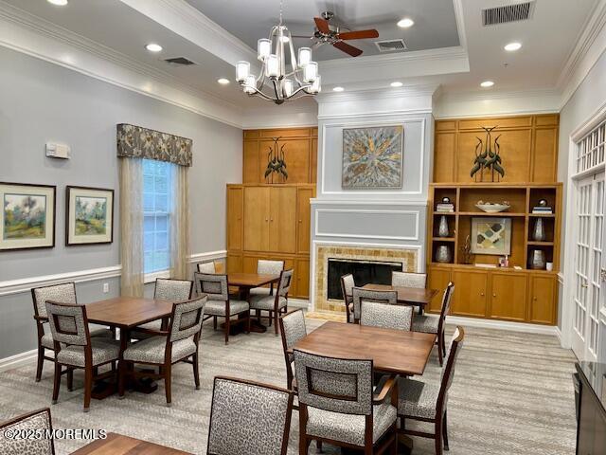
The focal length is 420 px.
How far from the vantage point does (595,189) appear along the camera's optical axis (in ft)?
14.7

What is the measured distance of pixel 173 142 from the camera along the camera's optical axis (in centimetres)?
615

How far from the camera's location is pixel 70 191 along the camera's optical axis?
4.73m

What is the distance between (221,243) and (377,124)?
3380mm

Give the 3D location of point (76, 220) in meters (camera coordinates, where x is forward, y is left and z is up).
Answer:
(4.83, 2.58, 0.08)

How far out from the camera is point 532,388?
4078 mm

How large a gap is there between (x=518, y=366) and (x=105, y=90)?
5765 millimetres

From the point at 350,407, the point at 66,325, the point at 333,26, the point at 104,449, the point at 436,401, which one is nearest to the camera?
the point at 104,449

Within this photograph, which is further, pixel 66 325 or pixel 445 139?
pixel 445 139

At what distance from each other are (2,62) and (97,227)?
76.3 inches

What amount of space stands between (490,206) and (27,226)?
594 centimetres

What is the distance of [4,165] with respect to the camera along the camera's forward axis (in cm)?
410

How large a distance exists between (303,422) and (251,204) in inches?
218

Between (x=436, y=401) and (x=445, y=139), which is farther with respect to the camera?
(x=445, y=139)

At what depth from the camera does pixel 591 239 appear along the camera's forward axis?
14.9 ft

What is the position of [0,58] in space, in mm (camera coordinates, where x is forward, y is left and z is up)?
(4039, 2875, 1606)

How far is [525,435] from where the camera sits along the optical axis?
125 inches

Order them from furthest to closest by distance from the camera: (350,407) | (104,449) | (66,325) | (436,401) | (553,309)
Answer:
(553,309)
(66,325)
(436,401)
(350,407)
(104,449)

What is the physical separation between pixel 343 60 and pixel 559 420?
5.13m

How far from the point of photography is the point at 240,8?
466cm

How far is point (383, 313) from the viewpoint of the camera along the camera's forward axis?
361 cm

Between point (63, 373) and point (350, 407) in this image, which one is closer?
point (350, 407)

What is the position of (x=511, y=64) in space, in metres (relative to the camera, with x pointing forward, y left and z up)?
(5.32, -2.62, 2.03)
